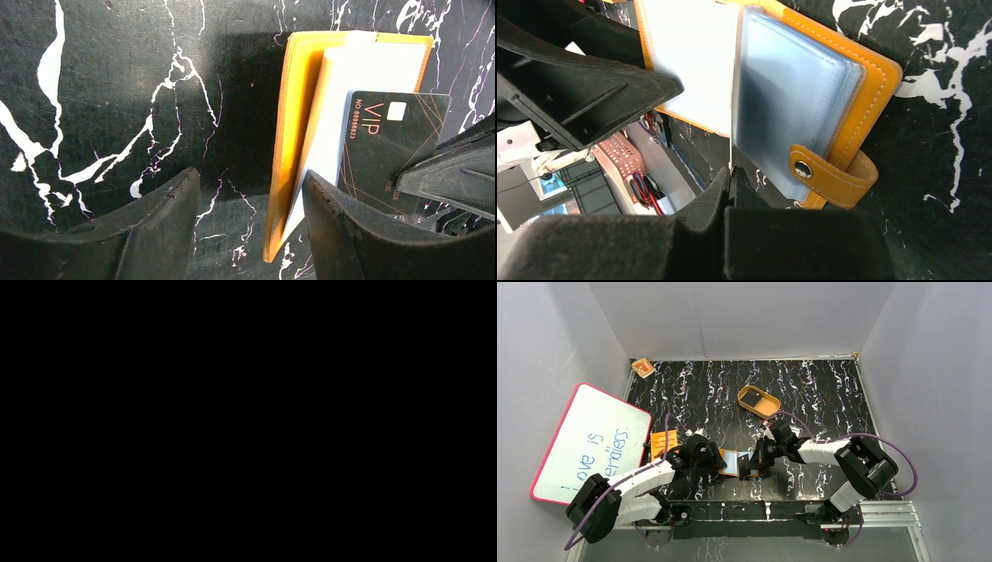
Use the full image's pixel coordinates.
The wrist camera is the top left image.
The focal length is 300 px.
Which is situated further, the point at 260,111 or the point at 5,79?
the point at 260,111

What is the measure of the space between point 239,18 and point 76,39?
0.06m

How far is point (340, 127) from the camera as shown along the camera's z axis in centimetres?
17.2

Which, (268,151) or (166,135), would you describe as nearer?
(166,135)

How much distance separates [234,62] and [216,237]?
103mm

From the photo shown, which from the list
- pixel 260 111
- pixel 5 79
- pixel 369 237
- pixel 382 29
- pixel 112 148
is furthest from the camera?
pixel 382 29

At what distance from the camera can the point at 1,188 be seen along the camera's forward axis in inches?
4.36

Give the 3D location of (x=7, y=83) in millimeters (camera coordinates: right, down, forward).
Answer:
(-79, -19, 99)

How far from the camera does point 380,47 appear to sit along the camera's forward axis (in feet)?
0.54

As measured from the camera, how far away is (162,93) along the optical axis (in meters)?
0.13

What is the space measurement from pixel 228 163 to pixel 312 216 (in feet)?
0.18

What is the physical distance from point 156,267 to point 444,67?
0.25m

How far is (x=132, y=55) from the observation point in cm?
11.5

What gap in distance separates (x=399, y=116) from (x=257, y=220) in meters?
0.10

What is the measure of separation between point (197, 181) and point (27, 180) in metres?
0.07

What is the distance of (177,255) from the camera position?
0.11 m

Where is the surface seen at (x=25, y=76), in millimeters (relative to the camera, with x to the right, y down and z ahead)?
(-74, -21, 101)

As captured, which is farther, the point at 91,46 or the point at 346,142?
the point at 346,142

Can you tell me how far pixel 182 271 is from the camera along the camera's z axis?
11.8 centimetres

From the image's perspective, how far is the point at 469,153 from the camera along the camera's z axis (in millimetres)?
165

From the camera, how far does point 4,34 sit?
9.4 cm

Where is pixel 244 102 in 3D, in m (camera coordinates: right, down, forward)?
(-0.001, -0.019, 0.149)

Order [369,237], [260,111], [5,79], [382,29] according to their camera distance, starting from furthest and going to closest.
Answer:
1. [382,29]
2. [260,111]
3. [5,79]
4. [369,237]
